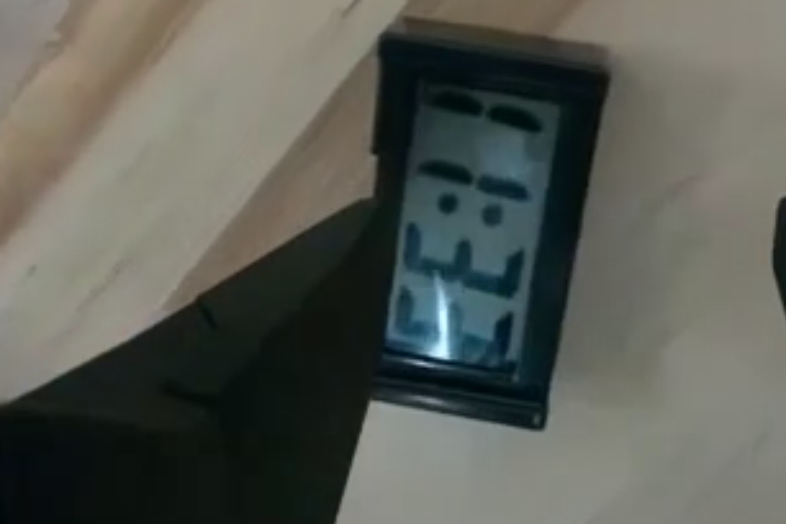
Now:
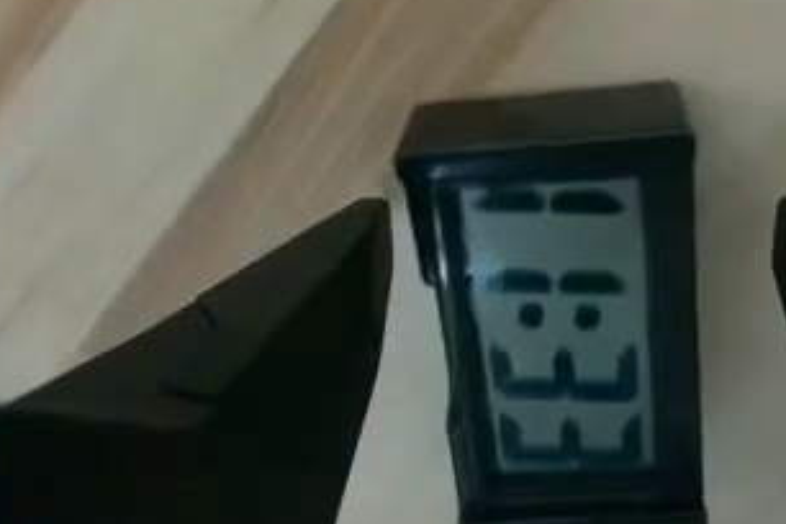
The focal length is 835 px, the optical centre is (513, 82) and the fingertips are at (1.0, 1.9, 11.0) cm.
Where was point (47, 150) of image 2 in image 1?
[150, 142]
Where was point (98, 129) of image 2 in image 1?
[193, 125]
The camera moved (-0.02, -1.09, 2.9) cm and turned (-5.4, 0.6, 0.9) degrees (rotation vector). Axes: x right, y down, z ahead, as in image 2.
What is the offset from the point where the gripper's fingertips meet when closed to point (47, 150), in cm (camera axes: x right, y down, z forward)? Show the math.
Same point in image 1: (150, 142)
Lens distortion: small
Without the rotation = (150, 142) rotated by (5.4, -0.6, -0.9) degrees = (141, 69)
Disparity in x = 141 - 47 = 94 px
Pixels from centre = 141 - 513 = -372 px
Depth = (focal length · move right - pixels from centre · move ahead) / disparity = (835 · (-0.02) - (-372) · 2.9) / 94 = (-16.7 - (-1078.8)) / 94 = 1062.1 / 94 = 11.3 cm
Right of the camera = (x - centre x) · depth / focal length = (47 - 513) · 11.3 / 835 = -6.3 cm
Down from the camera = (y - centre y) · depth / focal length = (150 - 82) · 11.3 / 835 = 0.9 cm
From the fingertips = (right, down, depth) - fingertips = (-6.3, 0.9, 11.3) - (1.0, 1.9, 11.0) = (-7.3, -1.0, 0.3) cm
Would the fingertips close on that exact spot? no
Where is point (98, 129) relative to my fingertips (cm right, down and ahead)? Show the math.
Same point in image 1: (193, 125)
Lens distortion: small
Without the rotation = (193, 125) rotated by (5.4, -0.6, -0.9) degrees = (183, 51)
Disparity in x = 183 - 98 = 85 px
Pixels from centre = 183 - 513 = -330 px
Depth = (focal length · move right - pixels from centre · move ahead) / disparity = (835 · (-0.02) - (-330) · 2.9) / 85 = (-16.7 - (-957)) / 85 = 940.3 / 85 = 11.1 cm
Right of the camera = (x - centre x) · depth / focal length = (98 - 513) · 11.1 / 835 = -5.5 cm
Down from the camera = (y - centre y) · depth / focal length = (129 - 82) · 11.1 / 835 = 0.6 cm
From the fingertips = (right, down, depth) - fingertips = (-5.5, 0.6, 11.1) - (1.0, 1.9, 11.0) = (-6.5, -1.3, 0.1) cm
Would the fingertips close on that exact spot? no
